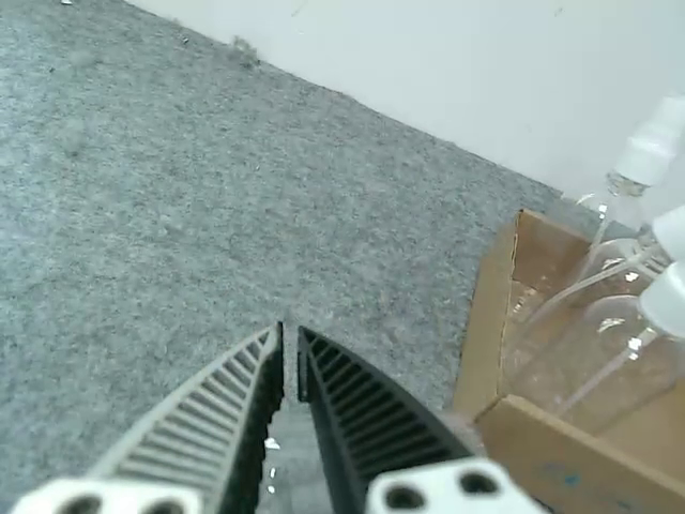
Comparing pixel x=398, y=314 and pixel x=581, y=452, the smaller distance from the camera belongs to pixel x=581, y=452.
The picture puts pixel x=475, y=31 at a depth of forty-nine centimetres.
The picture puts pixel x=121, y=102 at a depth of forty-three centimetres.
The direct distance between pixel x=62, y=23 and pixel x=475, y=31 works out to forty-one centimetres.
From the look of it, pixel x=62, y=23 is forty-eight centimetres from the camera.
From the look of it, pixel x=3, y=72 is forty-one centimetres from the camera.
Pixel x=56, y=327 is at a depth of twenty-nine centimetres.
